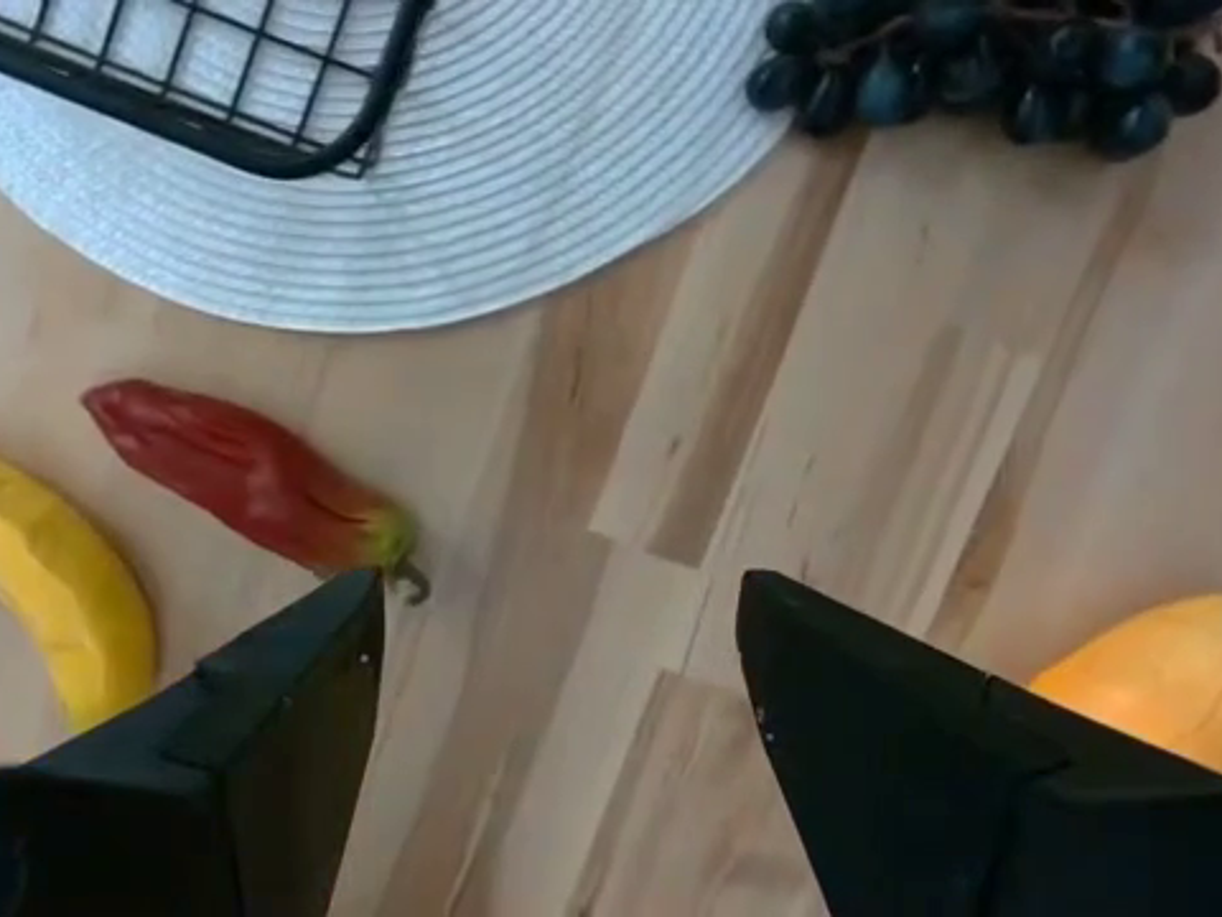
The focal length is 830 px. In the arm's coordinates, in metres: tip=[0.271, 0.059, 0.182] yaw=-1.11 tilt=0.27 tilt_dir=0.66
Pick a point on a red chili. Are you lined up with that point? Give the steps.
Red chili: pixel (187, 436)
Going straight down, the gripper lands at: (560, 471)
Error right in the picture ≈ -0.130 m
Error up in the picture ≈ 0.014 m
Picture right, in the arm's axes = (cos(yaw), sin(yaw)) = (cos(-1.11), sin(-1.11)) = (0.445, -0.896)
Picture up, in the arm's axes = (-sin(yaw), cos(yaw)) = (0.896, 0.445)
Move = error right * picture right + error up * picture up = -0.130 * (0.445, -0.896) + 0.014 * (0.896, 0.445) = (-0.045, 0.123) m
Target = tip + move = (0.271, 0.059) + (-0.045, 0.123) = (0.226, 0.182) m
Length of the move = sqrt((-0.045)^2 + 0.123^2) = 0.131 m
Lined up (within 0.02 m)? 0.131 >= 0.02, so no
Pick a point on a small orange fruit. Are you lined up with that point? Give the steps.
Small orange fruit: pixel (1190, 676)
Going straight down, the gripper lands at: (560, 471)
Error right in the picture ≈ 0.201 m
Error up in the picture ≈ -0.062 m
Picture right, in the arm's axes = (cos(yaw), sin(yaw)) = (cos(-1.11), sin(-1.11)) = (0.445, -0.896)
Picture up, in the arm's axes = (-sin(yaw), cos(yaw)) = (0.896, 0.445)
Move = error right * picture right + error up * picture up = 0.201 * (0.445, -0.896) + (-0.062) * (0.896, 0.445) = (0.034, -0.208) m
Target = tip + move = (0.271, 0.059) + (0.034, -0.208) = (0.305, -0.149) m
Length of the move = sqrt(0.034^2 + (-0.208)^2) = 0.211 m
Lined up (within 0.02 m)? 0.211 >= 0.02, so no
